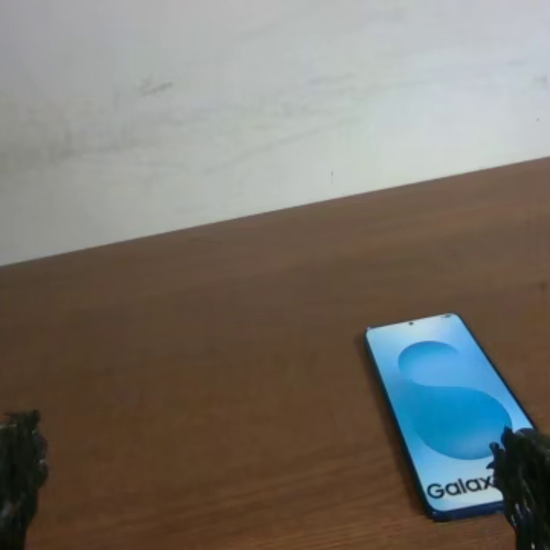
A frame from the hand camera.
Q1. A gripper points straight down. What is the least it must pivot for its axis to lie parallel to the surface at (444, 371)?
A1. around 89 deg

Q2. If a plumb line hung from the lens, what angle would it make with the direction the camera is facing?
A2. around 60 deg

